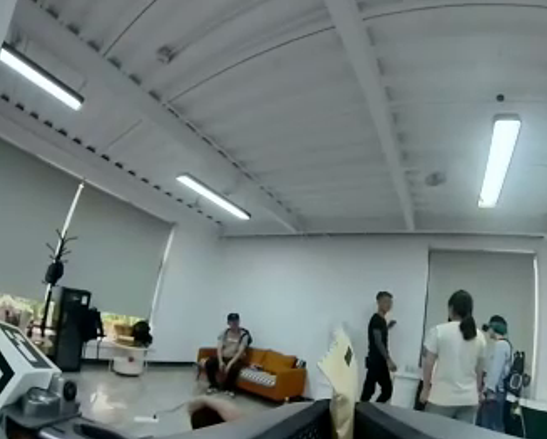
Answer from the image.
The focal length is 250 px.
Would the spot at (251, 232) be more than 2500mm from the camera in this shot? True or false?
True
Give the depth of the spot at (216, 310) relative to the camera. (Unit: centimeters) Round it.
458cm or so.
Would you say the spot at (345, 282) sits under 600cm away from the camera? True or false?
True
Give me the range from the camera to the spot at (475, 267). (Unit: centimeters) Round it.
It's roughly 262cm from the lens.
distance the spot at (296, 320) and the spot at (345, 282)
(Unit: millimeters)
Approximately 967mm.
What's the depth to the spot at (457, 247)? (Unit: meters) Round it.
The depth is 2.85m.
